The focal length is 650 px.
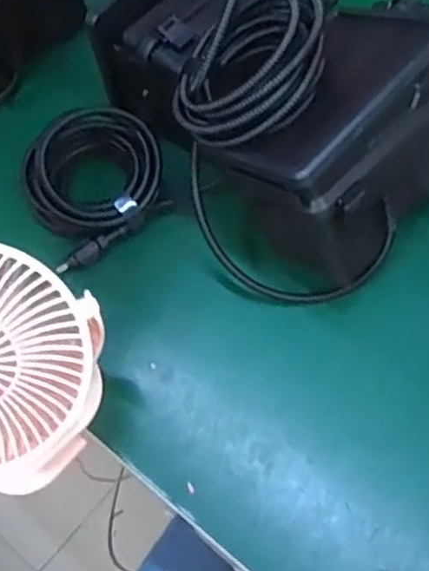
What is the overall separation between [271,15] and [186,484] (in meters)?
0.345

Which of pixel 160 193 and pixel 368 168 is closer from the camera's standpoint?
pixel 368 168

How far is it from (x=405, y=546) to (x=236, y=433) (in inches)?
5.65

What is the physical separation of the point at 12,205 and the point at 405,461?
17.93 inches

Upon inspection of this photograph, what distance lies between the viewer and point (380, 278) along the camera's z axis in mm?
533

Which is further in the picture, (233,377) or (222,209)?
(222,209)

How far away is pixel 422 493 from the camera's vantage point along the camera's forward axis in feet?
1.494

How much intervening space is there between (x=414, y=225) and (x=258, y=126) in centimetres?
18.7

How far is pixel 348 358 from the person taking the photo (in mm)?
509

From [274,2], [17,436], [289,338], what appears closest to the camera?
[17,436]

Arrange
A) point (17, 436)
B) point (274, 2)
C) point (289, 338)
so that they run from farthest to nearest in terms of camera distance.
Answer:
point (289, 338)
point (274, 2)
point (17, 436)

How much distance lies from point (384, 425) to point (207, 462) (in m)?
0.137

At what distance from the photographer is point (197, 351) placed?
0.525 metres

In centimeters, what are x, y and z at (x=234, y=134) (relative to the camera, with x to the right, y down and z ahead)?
(1.4, -10.2, 44.5)

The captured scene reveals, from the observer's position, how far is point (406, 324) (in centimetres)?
51.6

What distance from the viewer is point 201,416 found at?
1.631ft

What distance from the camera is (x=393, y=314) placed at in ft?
1.705

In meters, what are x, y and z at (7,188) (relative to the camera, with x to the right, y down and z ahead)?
(-0.210, -0.097, 0.668)

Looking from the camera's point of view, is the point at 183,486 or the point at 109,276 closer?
the point at 183,486

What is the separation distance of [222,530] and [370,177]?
0.272m

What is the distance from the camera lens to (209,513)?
460mm

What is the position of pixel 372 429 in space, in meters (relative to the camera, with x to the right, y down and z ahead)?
(0.120, 0.110, 0.483)

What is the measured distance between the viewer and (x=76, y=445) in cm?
50.7
